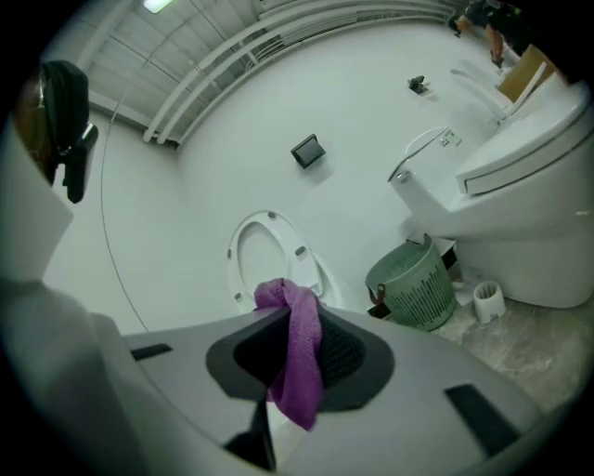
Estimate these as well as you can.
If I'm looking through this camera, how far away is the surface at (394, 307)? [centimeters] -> approx. 44 cm
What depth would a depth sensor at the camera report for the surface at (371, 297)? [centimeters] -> approx. 51 cm
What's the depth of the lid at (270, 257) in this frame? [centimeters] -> approx. 51 cm
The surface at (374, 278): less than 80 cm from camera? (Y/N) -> Y
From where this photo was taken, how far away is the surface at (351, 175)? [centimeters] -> approx. 75 cm
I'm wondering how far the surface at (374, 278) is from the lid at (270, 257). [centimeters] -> approx. 46 cm
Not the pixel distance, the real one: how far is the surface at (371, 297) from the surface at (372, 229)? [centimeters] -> approx. 37 cm
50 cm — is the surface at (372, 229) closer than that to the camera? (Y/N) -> N
